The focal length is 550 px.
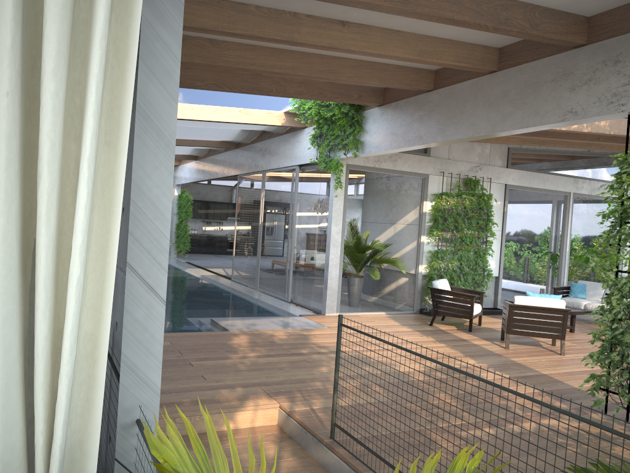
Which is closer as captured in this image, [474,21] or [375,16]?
[474,21]

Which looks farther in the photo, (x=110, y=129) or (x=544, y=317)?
(x=544, y=317)

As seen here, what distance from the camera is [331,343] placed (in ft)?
23.7

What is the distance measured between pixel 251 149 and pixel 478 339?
7.41 m

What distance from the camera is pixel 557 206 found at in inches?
472

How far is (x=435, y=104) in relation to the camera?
7.07 metres

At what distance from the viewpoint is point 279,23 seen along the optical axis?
4.94m

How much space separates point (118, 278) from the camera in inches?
119

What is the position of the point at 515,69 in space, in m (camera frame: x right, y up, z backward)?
(2.16, 1.80, -5.87)

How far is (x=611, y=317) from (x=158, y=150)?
14.4 feet

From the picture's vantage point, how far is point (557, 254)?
12.1 meters

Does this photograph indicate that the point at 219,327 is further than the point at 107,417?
Yes

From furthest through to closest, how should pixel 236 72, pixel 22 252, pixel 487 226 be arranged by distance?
pixel 487 226
pixel 236 72
pixel 22 252

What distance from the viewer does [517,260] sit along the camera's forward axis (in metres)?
11.5

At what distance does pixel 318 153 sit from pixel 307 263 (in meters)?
2.09

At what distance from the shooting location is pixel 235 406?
4.55 metres

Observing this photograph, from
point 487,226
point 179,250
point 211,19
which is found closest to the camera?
point 211,19

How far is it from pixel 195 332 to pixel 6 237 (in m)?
5.99

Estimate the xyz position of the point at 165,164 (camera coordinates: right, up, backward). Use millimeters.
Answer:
(-509, 247, -1863)

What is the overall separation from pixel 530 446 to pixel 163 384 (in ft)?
10.3

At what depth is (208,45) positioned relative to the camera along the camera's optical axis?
5.79 m

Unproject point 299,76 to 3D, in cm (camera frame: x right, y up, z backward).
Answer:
(-18, 187, -639)

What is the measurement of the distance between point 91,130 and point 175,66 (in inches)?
16.7
